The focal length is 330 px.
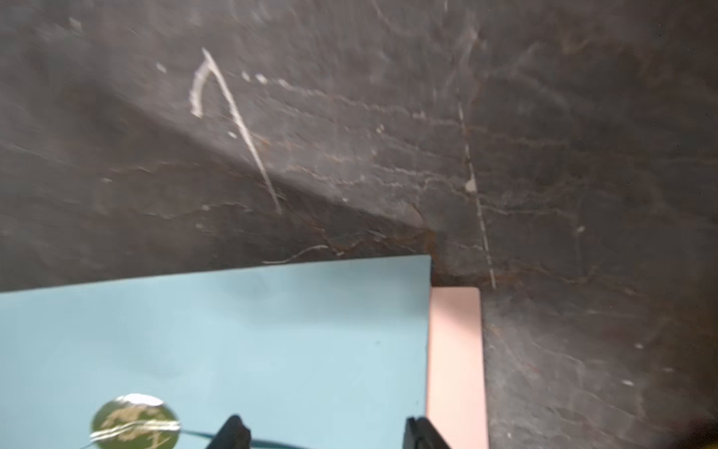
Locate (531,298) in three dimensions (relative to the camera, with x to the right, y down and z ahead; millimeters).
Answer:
(59, 24, 119)

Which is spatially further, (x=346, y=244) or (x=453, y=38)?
(x=346, y=244)

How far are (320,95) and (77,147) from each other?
134mm

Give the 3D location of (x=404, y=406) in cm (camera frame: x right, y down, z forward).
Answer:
(1.8, 7.1, 13.7)

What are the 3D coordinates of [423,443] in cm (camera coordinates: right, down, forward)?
(1.6, 5.0, 8.1)

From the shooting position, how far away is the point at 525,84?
10.8 cm

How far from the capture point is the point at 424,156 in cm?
11.9

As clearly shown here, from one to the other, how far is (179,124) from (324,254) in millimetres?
83

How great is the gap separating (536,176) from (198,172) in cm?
13.2

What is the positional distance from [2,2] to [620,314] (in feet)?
0.96

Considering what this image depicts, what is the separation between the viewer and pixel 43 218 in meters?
0.18

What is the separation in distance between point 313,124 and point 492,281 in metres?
0.08

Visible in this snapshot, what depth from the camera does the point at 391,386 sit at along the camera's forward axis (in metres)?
0.14

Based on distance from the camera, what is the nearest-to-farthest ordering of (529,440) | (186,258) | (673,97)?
(673,97)
(529,440)
(186,258)

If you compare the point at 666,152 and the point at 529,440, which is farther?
the point at 529,440

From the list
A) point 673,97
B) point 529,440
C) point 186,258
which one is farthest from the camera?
point 186,258

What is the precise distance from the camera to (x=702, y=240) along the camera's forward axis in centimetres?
10.5

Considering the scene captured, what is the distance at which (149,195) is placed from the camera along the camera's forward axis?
15.3cm

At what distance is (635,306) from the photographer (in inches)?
4.40

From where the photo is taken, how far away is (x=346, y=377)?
14.1cm

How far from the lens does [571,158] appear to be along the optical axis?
10.9 cm

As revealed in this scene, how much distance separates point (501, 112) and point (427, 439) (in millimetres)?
92
